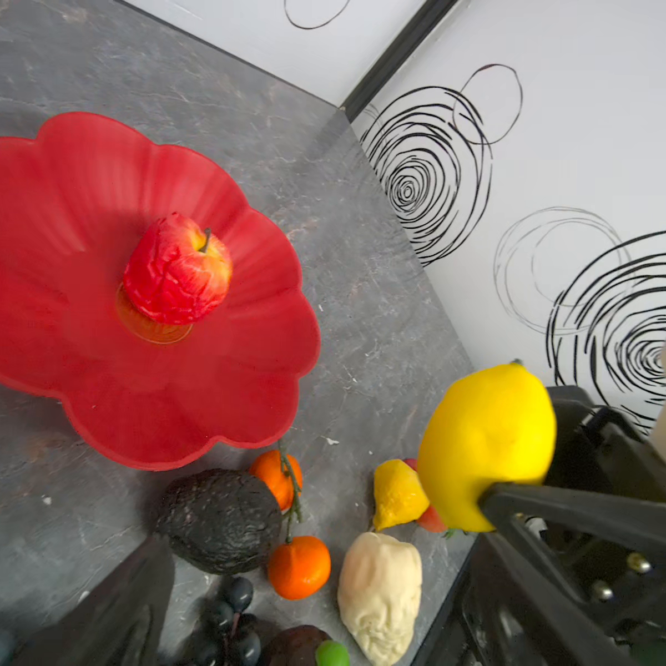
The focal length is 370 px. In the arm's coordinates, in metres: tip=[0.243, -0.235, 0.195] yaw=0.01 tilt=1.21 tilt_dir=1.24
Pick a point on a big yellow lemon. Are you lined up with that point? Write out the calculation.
Big yellow lemon: pixel (487, 444)
Spot straight below the gripper: (102, 593)
Gap right in the picture ≈ 0.100 m
Gap up in the picture ≈ 0.050 m
Picture right, in the arm's axes = (cos(yaw), sin(yaw)) = (cos(0.01), sin(0.01)) = (1.000, 0.010)
Picture up, in the arm's axes = (-sin(yaw), cos(yaw)) = (-0.010, 1.000)
Move = gap right × picture right + gap up × picture up = 0.100 × (1.000, 0.010) + 0.050 × (-0.010, 1.000) = (0.100, 0.051) m
New position = tip + move = (0.243, -0.235) + (0.100, 0.051) = (0.343, -0.184) m
Distance to move = √(0.100² + 0.051²) = 0.112 m
Lined up (within 0.02 m)? 0.112 ≥ 0.02, so no
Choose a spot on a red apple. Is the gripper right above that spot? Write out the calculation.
Red apple: pixel (176, 276)
Spot straight below the gripper: (102, 593)
Gap right in the picture ≈ -0.022 m (measured parallel to the ground, though from here the point appears right of the landing spot)
Gap up in the picture ≈ 0.166 m
Picture right, in the arm's axes = (cos(yaw), sin(yaw)) = (cos(0.01), sin(0.01)) = (1.000, 0.010)
Picture up, in the arm's axes = (-sin(yaw), cos(yaw)) = (-0.010, 1.000)
Move = gap right × picture right + gap up × picture up = -0.022 × (1.000, 0.010) + 0.166 × (-0.010, 1.000) = (-0.024, 0.166) m
New position = tip + move = (0.243, -0.235) + (-0.024, 0.166) = (0.219, -0.069) m
Distance to move = √((-0.024)² + 0.166²) = 0.168 m
Lined up (within 0.02 m)? 0.168 ≥ 0.02, so no
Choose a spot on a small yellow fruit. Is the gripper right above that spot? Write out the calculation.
Small yellow fruit: pixel (395, 493)
Spot straight below the gripper: (102, 593)
Gap right in the picture ≈ 0.219 m
Gap up in the picture ≈ 0.078 m
Picture right, in the arm's axes = (cos(yaw), sin(yaw)) = (cos(0.01), sin(0.01)) = (1.000, 0.010)
Picture up, in the arm's axes = (-sin(yaw), cos(yaw)) = (-0.010, 1.000)
Move = gap right × picture right + gap up × picture up = 0.219 × (1.000, 0.010) + 0.078 × (-0.010, 1.000) = (0.218, 0.080) m
New position = tip + move = (0.243, -0.235) + (0.218, 0.080) = (0.461, -0.155) m
Distance to move = √(0.218² + 0.080²) = 0.232 m
Lined up (within 0.02 m)? 0.232 ≥ 0.02, so no
